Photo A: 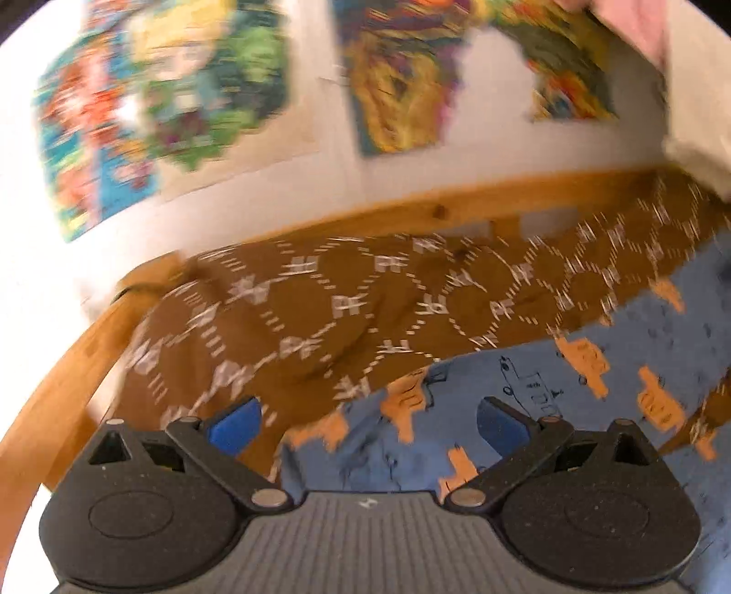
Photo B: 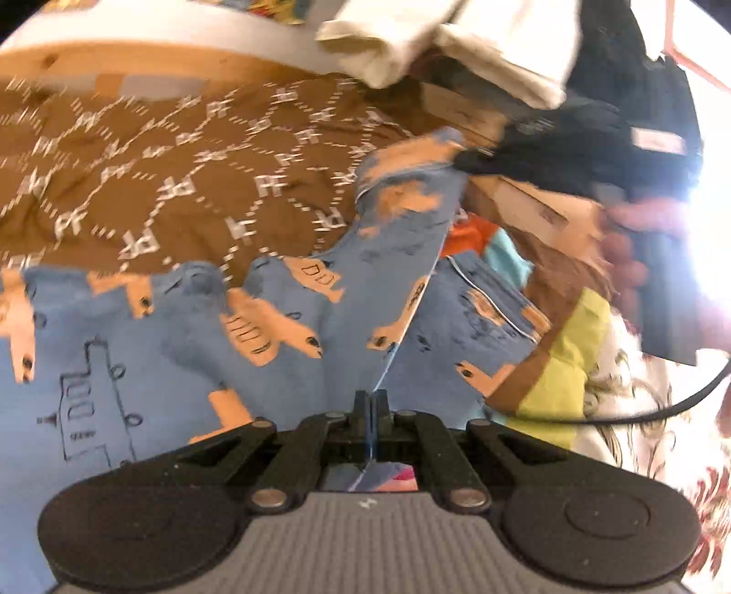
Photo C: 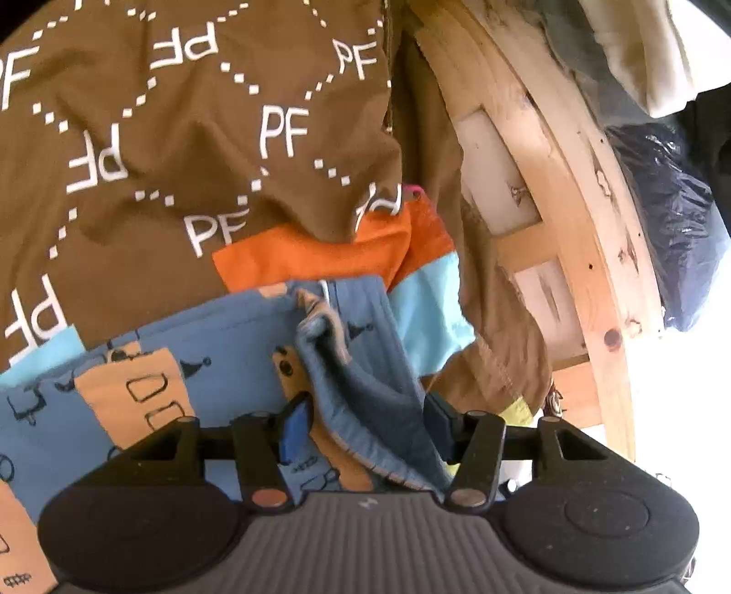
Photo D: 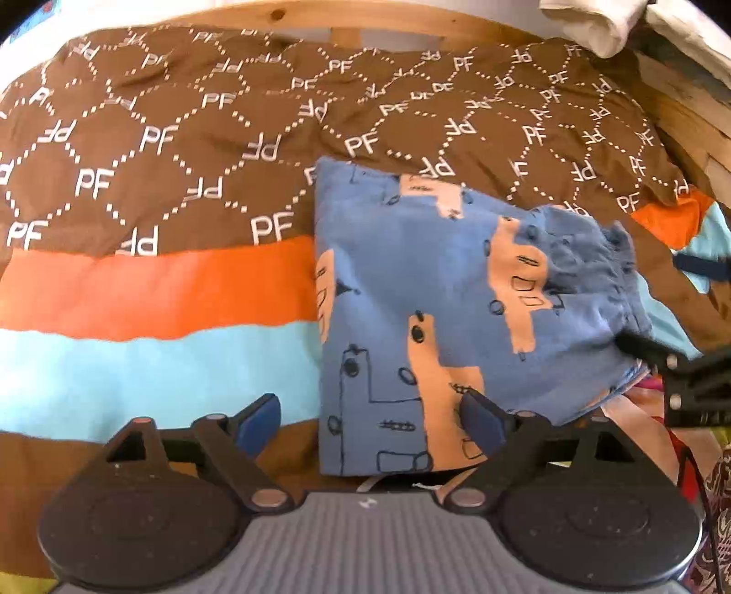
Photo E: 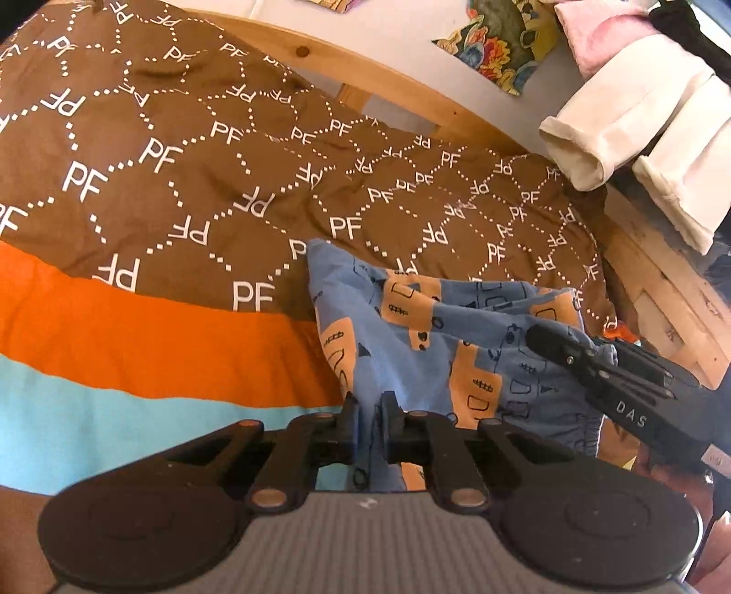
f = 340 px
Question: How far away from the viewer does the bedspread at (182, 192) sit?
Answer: 0.231m

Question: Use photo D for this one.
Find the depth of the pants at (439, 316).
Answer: 0.173m

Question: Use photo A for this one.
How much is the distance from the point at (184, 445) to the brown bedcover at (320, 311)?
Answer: 0.264m

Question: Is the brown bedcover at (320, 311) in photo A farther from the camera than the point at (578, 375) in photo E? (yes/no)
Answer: yes

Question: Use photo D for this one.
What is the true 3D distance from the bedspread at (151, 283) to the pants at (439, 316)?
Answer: 0.181m

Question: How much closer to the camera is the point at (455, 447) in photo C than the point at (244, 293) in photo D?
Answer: 0.105m

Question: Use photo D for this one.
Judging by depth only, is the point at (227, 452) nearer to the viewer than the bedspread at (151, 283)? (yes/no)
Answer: yes

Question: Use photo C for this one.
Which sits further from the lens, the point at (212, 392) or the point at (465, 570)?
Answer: the point at (212, 392)

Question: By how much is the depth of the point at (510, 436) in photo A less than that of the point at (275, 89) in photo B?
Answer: 0.297m

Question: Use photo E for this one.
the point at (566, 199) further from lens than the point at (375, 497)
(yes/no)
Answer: yes

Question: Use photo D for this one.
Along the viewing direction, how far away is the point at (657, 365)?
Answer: 0.142m

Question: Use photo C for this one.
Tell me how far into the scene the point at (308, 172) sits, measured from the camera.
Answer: 0.161m

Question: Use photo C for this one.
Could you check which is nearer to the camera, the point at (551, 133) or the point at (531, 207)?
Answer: the point at (551, 133)

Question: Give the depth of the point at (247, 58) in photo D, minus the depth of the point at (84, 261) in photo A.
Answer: -0.153m

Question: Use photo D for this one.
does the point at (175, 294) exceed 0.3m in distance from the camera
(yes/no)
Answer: no

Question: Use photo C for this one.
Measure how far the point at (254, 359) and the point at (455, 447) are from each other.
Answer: 0.096m

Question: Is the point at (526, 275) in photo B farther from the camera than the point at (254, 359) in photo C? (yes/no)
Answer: yes

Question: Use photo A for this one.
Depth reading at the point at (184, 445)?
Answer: 0.074m

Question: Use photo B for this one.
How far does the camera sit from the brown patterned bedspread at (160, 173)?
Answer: 0.250m

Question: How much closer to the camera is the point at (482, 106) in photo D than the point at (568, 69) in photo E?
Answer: 0.204m

